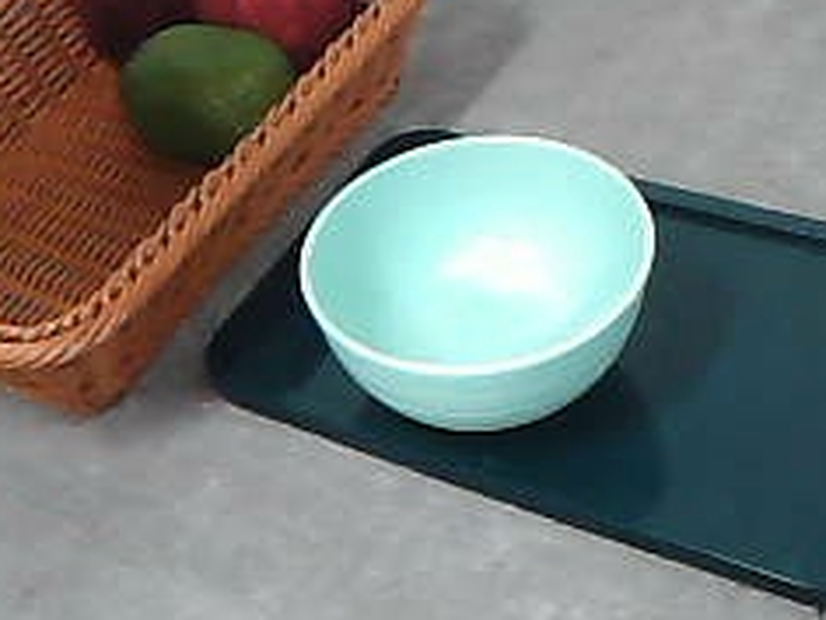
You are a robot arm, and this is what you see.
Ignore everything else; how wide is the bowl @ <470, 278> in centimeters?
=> 11.6 centimeters
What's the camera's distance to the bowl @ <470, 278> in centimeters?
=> 58.5 centimeters
